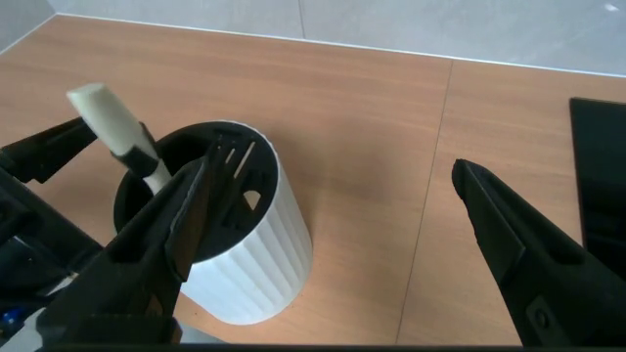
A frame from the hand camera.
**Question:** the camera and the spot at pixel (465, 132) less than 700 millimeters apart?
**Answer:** yes

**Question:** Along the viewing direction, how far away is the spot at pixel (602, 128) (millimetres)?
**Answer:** 501

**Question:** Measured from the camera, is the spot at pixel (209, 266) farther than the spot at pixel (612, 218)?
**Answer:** no

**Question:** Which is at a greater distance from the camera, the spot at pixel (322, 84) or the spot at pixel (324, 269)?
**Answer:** spot at pixel (322, 84)

